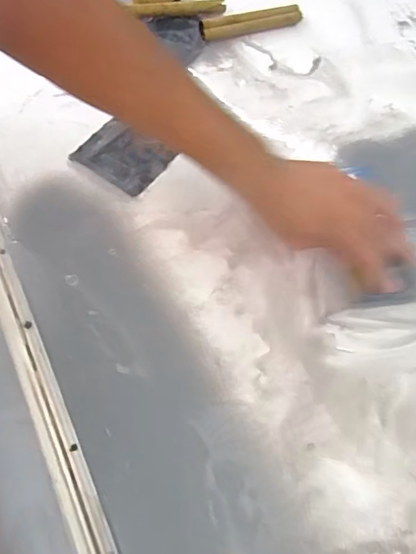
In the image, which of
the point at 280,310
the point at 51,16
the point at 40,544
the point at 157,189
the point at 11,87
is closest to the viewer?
the point at 51,16

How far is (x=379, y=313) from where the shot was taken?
441 mm

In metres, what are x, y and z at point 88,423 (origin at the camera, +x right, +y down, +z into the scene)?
(-0.097, 0.117, 0.391)

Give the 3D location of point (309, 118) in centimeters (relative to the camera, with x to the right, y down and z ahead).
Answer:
(11.7, -18.4, 53.7)

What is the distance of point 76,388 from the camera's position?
0.40m

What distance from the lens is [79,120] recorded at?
0.52 metres

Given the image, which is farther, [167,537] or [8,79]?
[8,79]

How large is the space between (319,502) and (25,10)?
404 mm

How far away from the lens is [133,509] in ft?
1.22

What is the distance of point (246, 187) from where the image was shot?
15.65 inches

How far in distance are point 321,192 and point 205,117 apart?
11.6 centimetres

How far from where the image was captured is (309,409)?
15.92 inches

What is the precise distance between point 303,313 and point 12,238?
292 mm

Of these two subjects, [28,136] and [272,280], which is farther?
[28,136]

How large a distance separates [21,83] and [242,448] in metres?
0.47

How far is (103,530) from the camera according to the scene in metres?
0.38

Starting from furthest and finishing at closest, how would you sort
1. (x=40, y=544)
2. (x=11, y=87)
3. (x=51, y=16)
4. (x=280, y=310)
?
(x=11, y=87), (x=280, y=310), (x=40, y=544), (x=51, y=16)

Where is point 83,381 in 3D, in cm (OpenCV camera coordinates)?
(-10.5, 8.7, 40.4)

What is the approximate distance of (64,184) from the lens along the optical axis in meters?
0.48

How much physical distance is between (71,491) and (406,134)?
19.33 inches

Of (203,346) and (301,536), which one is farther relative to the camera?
(203,346)

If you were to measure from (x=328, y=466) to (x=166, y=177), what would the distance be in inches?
11.84

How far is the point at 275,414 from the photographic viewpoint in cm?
39.9
